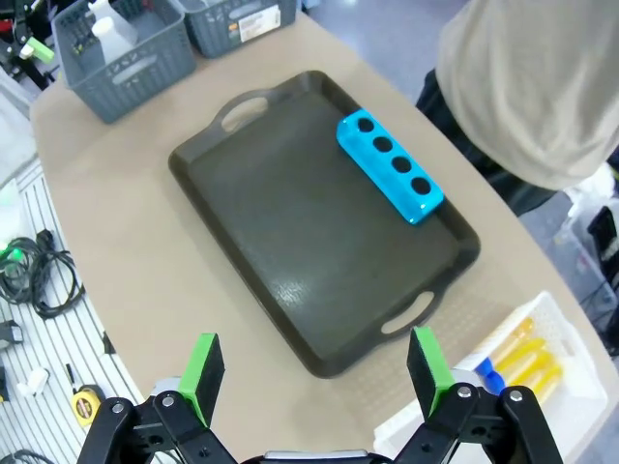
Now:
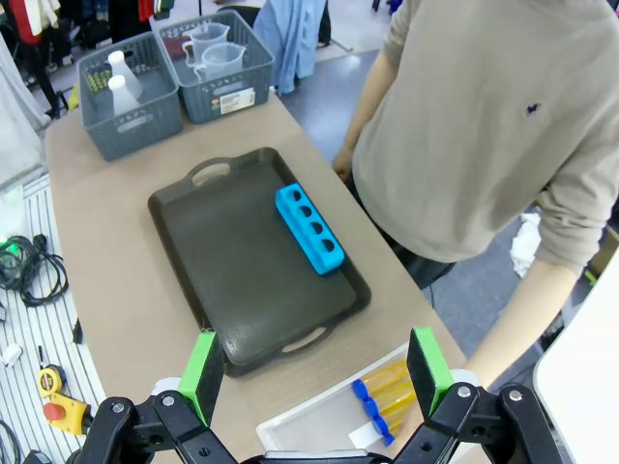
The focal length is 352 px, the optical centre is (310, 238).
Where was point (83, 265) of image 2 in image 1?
[98, 260]
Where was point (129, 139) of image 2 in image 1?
[130, 91]
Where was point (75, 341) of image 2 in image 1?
[108, 351]
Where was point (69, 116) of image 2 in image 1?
[54, 84]
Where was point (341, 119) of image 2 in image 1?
[360, 46]
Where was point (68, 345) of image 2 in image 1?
[100, 357]
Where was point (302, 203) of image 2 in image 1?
[376, 134]
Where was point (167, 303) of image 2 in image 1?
[218, 291]
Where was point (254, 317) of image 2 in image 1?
[338, 292]
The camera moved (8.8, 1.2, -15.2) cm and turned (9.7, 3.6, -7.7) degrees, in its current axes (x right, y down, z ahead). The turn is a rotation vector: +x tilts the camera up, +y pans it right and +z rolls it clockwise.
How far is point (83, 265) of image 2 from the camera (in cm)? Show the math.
Same point in image 1: (98, 260)
Lens distortion: too large to triangulate
Depth by eye ~ 59.2 cm
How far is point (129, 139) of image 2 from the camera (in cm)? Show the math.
Same point in image 1: (130, 91)
Lens distortion: too large to triangulate
Depth by eye ~ 67.8 cm
